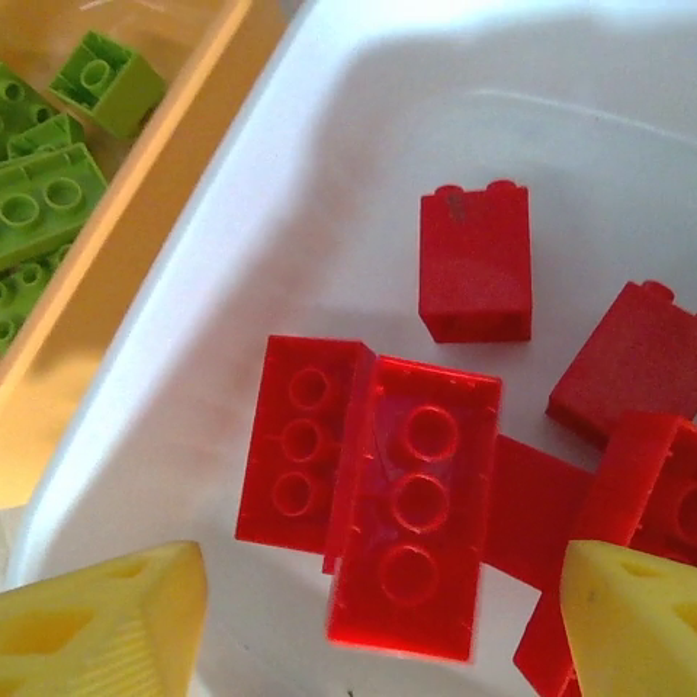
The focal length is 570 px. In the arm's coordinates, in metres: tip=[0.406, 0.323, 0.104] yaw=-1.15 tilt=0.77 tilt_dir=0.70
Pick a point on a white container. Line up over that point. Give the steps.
White container: pixel (673, 131)
Going straight down, the gripper lands at: (427, 555)
Offset right in the image ≈ 0.077 m
Offset up in the image ≈ 0.128 m
Image right, in the arm's axes = (cos(yaw), sin(yaw)) = (cos(-1.15), sin(-1.15)) = (0.408, -0.913)
Image up, in the arm's axes = (-sin(yaw), cos(yaw)) = (0.913, 0.408)
Move = offset right · image right + offset up · image up = 0.077 · (0.408, -0.913) + 0.128 · (0.913, 0.408) = (0.148, -0.018) m
New position = tip + move = (0.406, 0.323) + (0.148, -0.018) = (0.554, 0.305) m
Distance to move = √(0.148² + (-0.018)²) = 0.149 m
Already lined up (within 0.02 m)? 0.149 ≥ 0.02, so no
